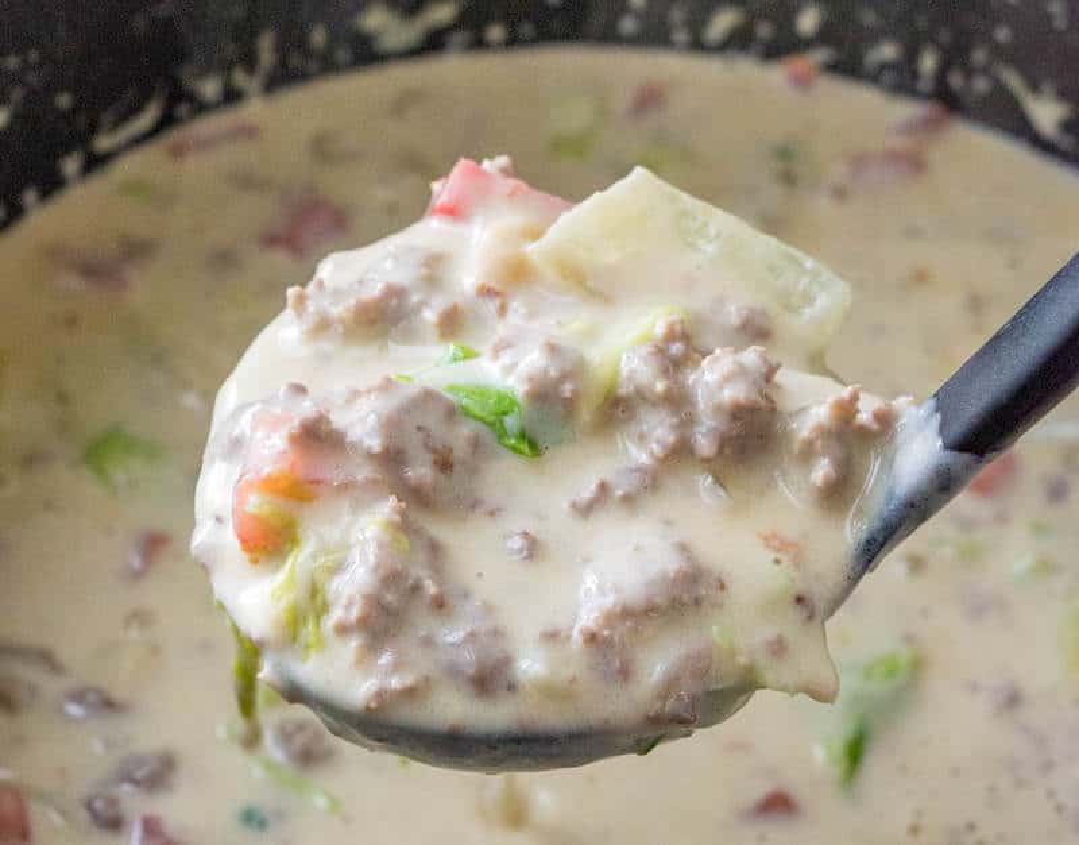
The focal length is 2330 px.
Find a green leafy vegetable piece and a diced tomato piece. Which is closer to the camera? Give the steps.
Green leafy vegetable piece: at (865, 709), depth ≈ 33.5 cm
Diced tomato piece: at (484, 192), depth ≈ 29.5 cm
Depths: 29.5 < 33.5
Answer: diced tomato piece
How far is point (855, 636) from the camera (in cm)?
34.4
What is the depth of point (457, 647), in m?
0.256
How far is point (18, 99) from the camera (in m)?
0.375
